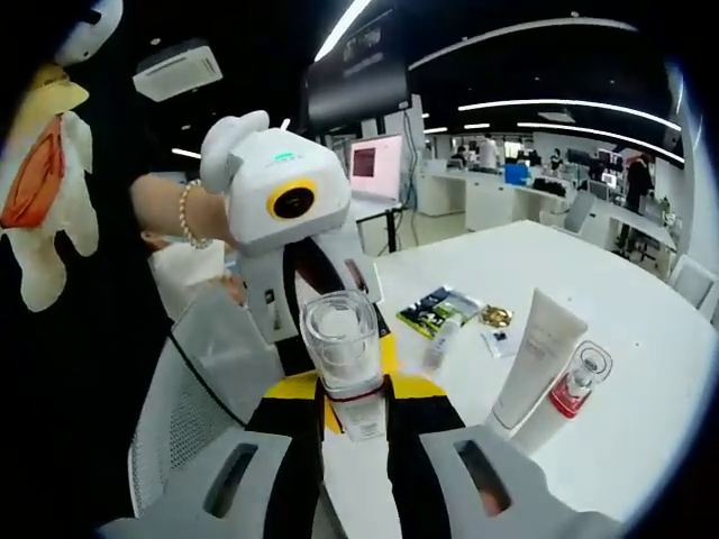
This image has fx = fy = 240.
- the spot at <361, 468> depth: 20 centimeters.
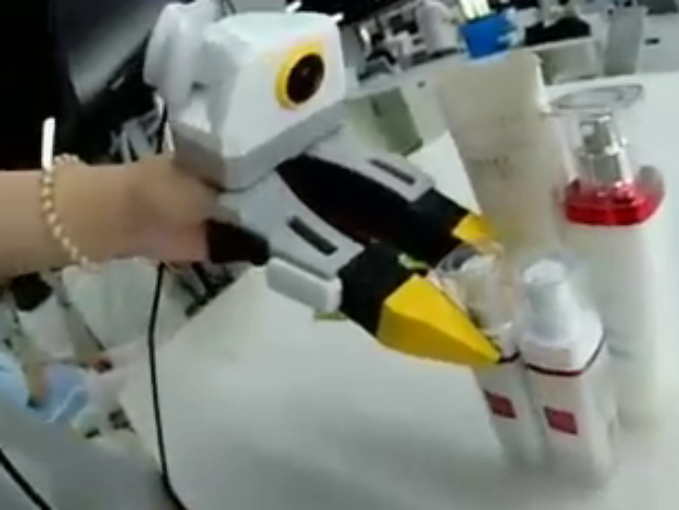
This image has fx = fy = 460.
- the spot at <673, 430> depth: 18 centimeters.
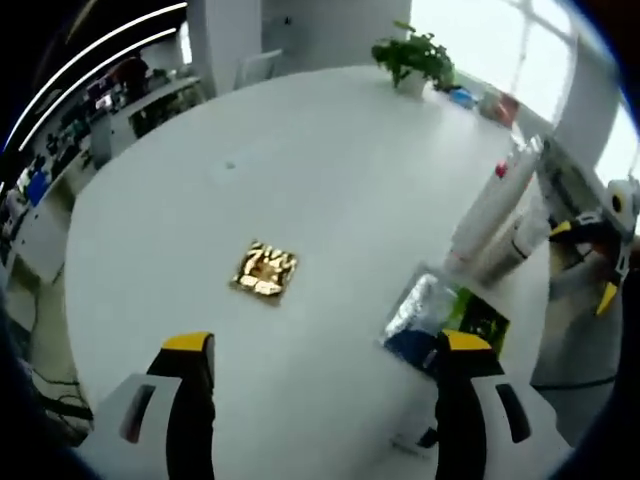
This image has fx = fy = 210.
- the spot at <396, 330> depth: 19 centimeters.
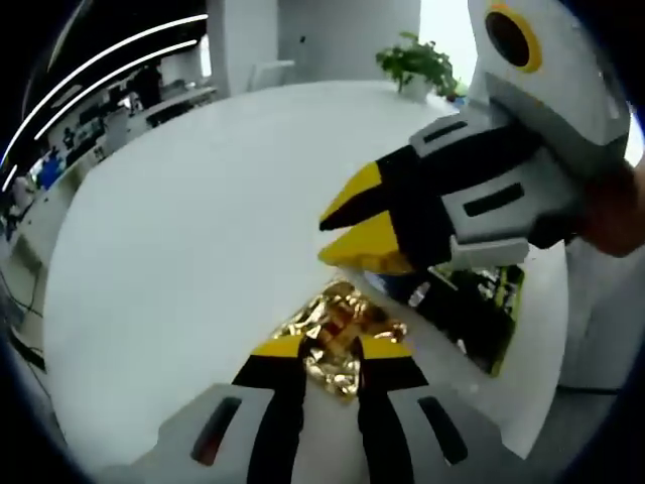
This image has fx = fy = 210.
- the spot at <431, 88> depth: 69 centimeters.
